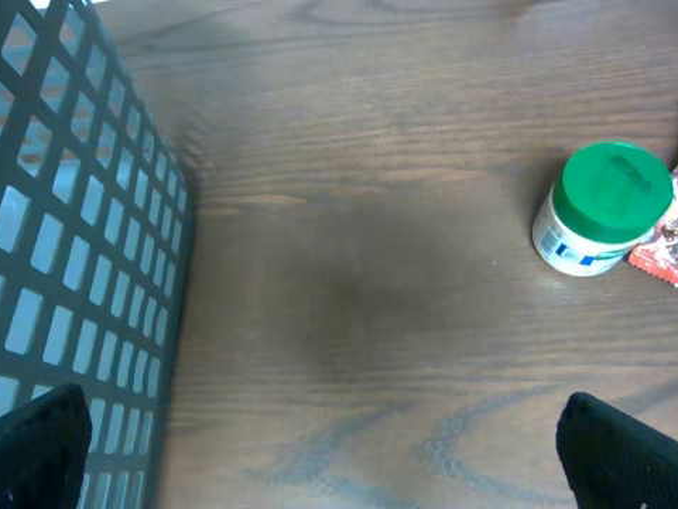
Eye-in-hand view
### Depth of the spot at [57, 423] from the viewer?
Roughly 8 cm from the viewpoint.

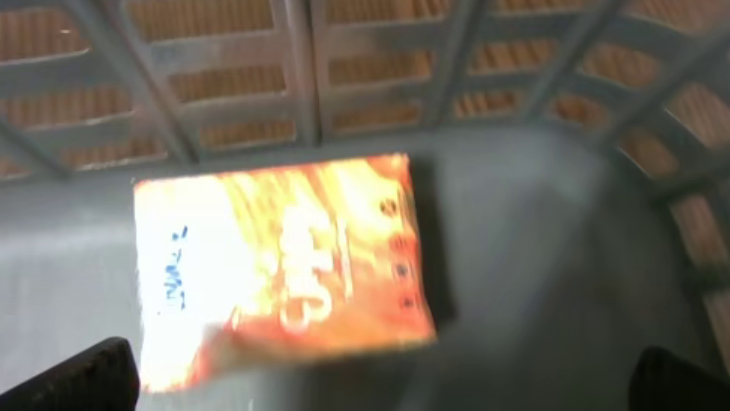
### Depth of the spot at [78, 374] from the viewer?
Roughly 8 cm from the viewpoint.

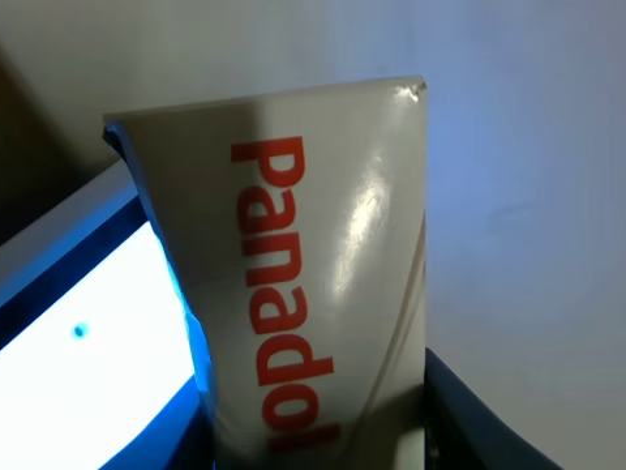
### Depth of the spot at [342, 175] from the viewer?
Roughly 7 cm from the viewpoint.

